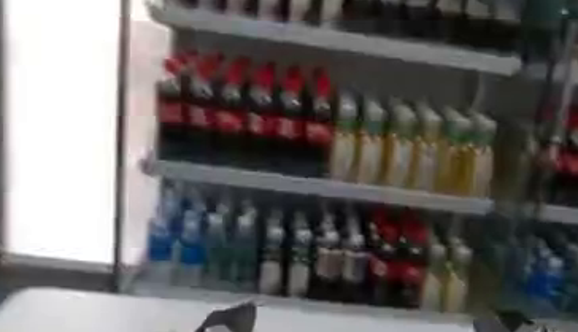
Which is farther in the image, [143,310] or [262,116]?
[262,116]

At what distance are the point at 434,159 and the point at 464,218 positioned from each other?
281 millimetres

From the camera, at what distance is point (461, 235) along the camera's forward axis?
1437mm

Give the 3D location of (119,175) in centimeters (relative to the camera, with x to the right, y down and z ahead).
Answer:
(-37.2, 2.2, 119.7)

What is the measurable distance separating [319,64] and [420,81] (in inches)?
12.24

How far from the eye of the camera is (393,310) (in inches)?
52.39

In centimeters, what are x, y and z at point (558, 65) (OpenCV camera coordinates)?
(59.5, -22.2, 111.6)

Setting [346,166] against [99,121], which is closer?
[346,166]

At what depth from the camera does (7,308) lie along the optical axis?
0.523m

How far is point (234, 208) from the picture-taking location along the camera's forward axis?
4.676ft

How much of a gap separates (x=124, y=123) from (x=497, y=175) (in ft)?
2.972

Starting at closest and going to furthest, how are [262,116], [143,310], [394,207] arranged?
[143,310]
[262,116]
[394,207]

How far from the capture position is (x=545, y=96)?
3.704 feet

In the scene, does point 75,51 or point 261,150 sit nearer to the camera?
point 261,150

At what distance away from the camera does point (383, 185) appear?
4.308 feet

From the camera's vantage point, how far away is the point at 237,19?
1.214 meters

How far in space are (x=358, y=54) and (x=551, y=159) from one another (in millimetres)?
646

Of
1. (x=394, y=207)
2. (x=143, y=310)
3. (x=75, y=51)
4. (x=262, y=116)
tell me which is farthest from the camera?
(x=75, y=51)

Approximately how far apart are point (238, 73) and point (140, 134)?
33.6cm

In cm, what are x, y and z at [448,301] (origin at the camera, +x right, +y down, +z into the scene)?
(42.8, 36.1, 135.8)

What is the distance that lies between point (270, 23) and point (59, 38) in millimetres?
982

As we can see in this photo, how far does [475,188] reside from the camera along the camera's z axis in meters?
1.308

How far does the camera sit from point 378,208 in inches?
57.70
